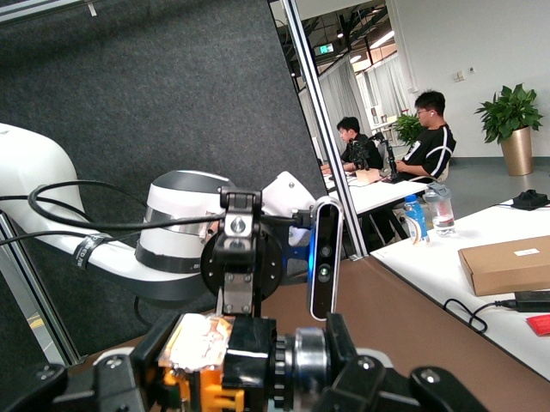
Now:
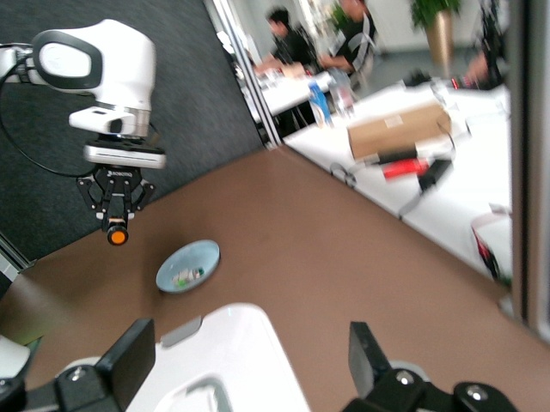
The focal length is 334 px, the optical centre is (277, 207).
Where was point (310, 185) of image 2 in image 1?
[421, 322]
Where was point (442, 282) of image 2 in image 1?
out of view
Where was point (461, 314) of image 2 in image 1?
out of view
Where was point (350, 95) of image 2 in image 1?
[450, 211]
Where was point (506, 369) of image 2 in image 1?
out of view
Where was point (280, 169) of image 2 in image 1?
[373, 290]
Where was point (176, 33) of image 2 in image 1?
[272, 137]
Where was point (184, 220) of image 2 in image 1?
hidden
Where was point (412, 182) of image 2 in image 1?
out of view
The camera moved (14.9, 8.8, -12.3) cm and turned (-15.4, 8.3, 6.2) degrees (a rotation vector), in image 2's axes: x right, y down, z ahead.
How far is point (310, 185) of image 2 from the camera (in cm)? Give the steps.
Match in image 1: (421, 322)
Lens distortion: small
With the camera's turn undone = (421, 322) rotated by (15.4, -8.3, -6.2) degrees = (367, 213)
Parallax in x = 367 − 310 = 57 px
Pixels from centre = 367 − 277 = 90 px
Depth = (focal length × move right − pixels from centre × move ahead) / parallax = (334 × 14.9 − 90 × (-12.3)) / 57 = (4976.6 − (-1107)) / 57 = 6083.6 / 57 = 106.7 cm
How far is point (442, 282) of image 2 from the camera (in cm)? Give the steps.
Match in image 1: out of view, so can't triangulate
Depth by eye ≈ 57.5 cm
